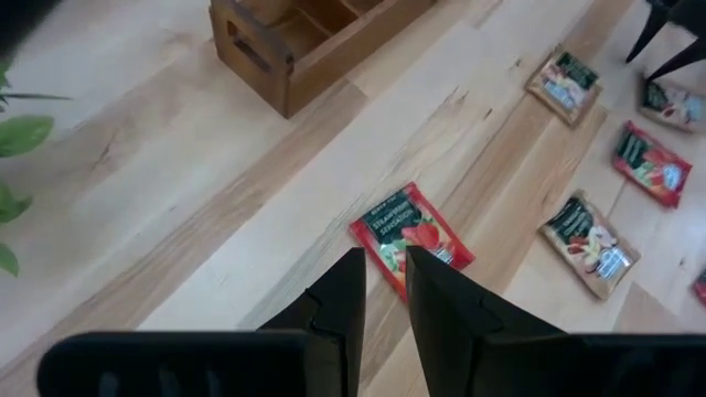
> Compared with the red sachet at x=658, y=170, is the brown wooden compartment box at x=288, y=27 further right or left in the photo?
left
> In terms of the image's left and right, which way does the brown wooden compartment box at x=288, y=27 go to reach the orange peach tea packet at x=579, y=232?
right
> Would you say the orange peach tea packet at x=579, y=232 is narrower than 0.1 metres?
yes
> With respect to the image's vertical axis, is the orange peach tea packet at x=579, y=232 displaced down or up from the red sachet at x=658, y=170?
down
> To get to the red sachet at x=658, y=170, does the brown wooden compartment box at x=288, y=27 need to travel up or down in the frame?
down
